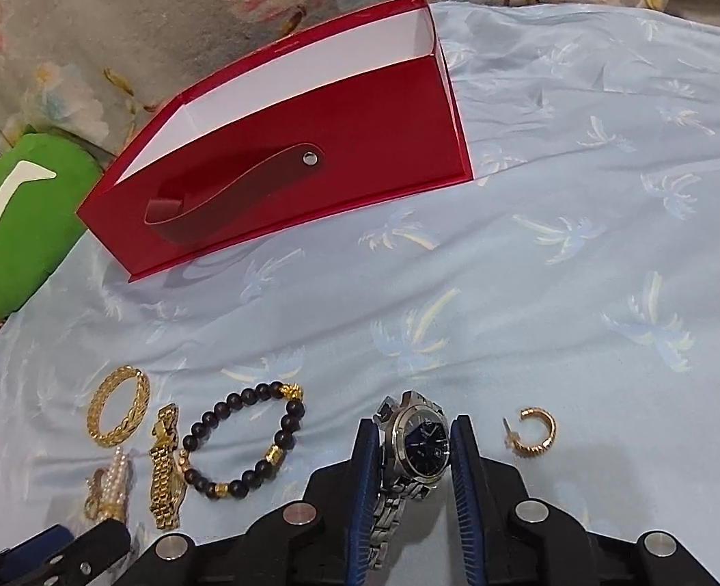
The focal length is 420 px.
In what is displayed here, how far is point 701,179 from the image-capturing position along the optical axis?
19.5 cm

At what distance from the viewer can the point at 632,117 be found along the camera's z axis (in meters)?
0.27

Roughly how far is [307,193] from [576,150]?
0.625ft

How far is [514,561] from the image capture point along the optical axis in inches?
2.41

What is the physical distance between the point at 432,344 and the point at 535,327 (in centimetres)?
4.6

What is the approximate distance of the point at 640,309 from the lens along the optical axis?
155 mm

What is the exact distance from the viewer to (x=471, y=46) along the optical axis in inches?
16.45

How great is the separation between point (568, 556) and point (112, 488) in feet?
0.73

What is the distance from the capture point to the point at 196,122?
1.635 ft

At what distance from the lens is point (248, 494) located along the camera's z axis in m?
0.17

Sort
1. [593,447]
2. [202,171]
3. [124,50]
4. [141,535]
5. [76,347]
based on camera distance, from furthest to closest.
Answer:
[124,50] > [76,347] > [202,171] > [141,535] > [593,447]

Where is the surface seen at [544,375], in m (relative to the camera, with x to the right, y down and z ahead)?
(0.072, 0.032, 0.153)

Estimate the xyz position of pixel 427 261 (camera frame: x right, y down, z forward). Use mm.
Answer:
(36, -17, 227)

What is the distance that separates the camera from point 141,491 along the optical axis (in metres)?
0.19

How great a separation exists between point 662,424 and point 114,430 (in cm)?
28.7

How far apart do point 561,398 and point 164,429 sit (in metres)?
0.20

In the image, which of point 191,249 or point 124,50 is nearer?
point 191,249

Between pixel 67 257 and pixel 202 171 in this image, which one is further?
pixel 67 257

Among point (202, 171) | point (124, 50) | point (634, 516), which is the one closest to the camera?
point (634, 516)

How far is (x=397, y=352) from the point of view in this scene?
0.620ft

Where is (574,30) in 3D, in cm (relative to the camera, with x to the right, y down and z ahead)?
(22.3, -29.9, 35.9)

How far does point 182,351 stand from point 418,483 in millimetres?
197

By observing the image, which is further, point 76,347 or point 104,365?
point 76,347
